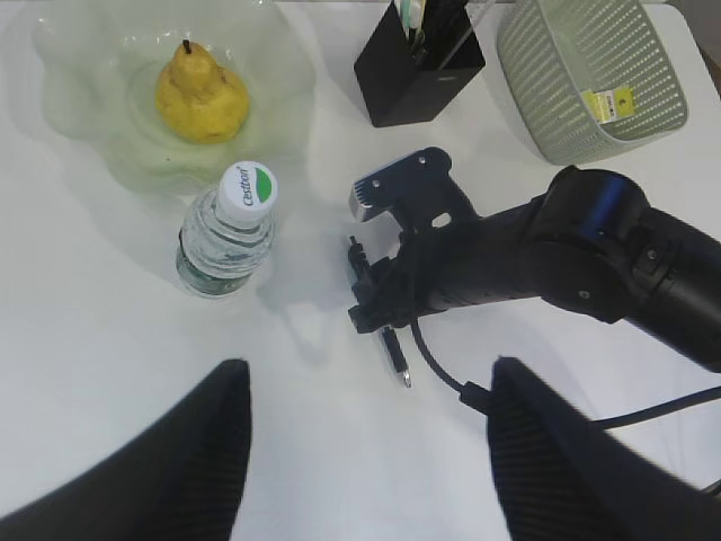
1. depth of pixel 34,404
Pixel 34,404 sits about 39.5 centimetres away.
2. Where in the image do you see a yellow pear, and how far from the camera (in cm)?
201,96, 43.8 centimetres
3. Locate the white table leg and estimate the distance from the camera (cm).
I can't see the white table leg here.
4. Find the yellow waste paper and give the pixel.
614,103
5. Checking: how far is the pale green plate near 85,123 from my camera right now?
Somewhere near 43.2 centimetres.
